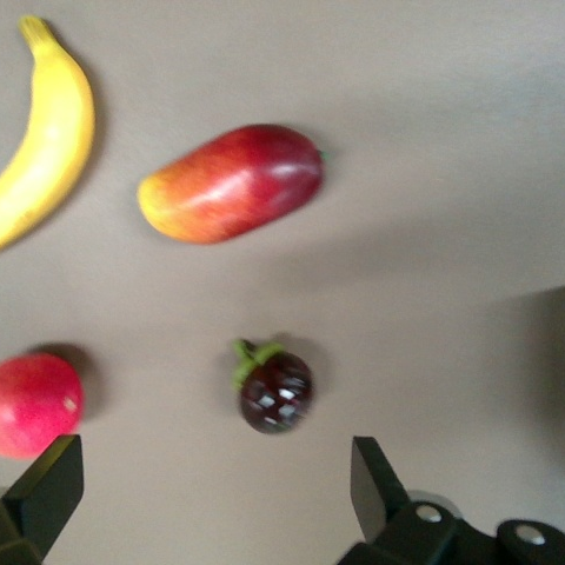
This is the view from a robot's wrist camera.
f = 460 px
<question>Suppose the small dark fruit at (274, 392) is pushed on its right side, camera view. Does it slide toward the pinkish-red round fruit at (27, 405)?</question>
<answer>Yes</answer>
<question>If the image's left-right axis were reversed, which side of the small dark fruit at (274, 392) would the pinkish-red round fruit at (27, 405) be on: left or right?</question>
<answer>Right</answer>
